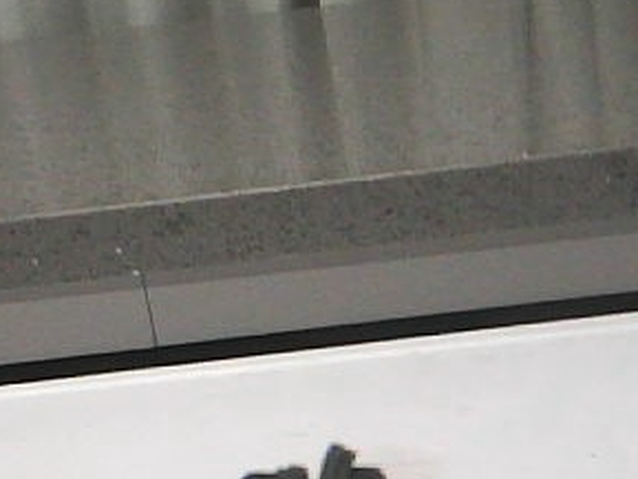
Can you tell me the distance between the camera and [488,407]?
0.510 metres

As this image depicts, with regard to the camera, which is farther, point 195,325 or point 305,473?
point 195,325

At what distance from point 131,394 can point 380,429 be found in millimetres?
141

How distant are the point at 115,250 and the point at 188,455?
12.2cm

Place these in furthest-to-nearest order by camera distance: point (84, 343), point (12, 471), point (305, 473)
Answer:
point (84, 343) → point (12, 471) → point (305, 473)

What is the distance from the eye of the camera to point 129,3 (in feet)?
3.766

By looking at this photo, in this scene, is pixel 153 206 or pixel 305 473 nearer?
pixel 305 473

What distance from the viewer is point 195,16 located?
3.809 feet

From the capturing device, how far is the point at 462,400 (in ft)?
1.704

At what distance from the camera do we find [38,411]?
1.824ft

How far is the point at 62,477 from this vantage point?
1.621ft

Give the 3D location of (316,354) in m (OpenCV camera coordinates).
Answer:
(-0.001, 0.062, 0.580)

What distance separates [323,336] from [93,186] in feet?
0.493

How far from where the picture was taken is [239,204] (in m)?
0.555

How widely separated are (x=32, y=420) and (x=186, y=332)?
95mm

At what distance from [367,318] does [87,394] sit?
0.156 meters

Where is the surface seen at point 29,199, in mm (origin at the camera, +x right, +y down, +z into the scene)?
(-156, -21, 584)

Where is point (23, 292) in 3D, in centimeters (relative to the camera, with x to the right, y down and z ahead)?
(-15.7, 2.8, 57.5)

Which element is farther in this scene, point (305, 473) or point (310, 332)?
point (310, 332)

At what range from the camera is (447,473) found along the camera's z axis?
464 millimetres

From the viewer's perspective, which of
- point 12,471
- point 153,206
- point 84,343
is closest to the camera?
point 12,471

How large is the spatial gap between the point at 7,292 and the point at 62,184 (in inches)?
2.74

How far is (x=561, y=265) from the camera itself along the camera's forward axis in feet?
1.913
